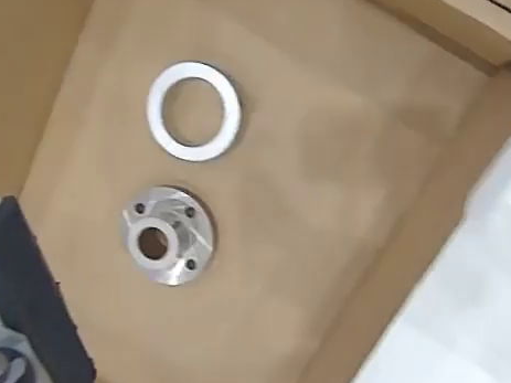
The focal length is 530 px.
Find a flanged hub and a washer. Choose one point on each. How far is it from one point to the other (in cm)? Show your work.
Flanged hub: at (164, 233), depth ~ 27.9 cm
Washer: at (193, 110), depth ~ 27.9 cm
Difference in the image plane ~ 6.6 cm
Depth difference = 27.9 - 27.9 = 0.0 cm
Straight-line distance = sqrt(difference in the image plane**2 + depth difference**2) = sqrt(6.6**2 + 0.0**2) = 6.6 cm
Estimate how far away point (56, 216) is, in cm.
31.7
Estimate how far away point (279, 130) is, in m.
0.28
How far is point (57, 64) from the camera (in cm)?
28.9
